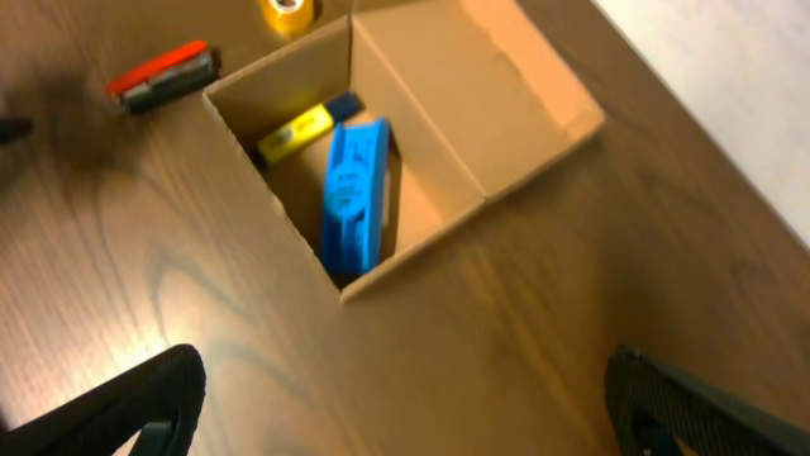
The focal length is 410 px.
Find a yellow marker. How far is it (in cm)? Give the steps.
Location: (285, 141)
Opposite edges: (262, 156), (355, 97)
Span in pixels = sqrt((355 - 262)**2 + (156 - 97)**2) = 110 px
True span ~ 11.1 cm
Distance = focal length * true span / span in pixels = 410 * 11.1 / 110 = 41.4 cm
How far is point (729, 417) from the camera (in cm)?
6.1
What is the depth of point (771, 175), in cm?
45.6
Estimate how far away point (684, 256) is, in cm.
44.0
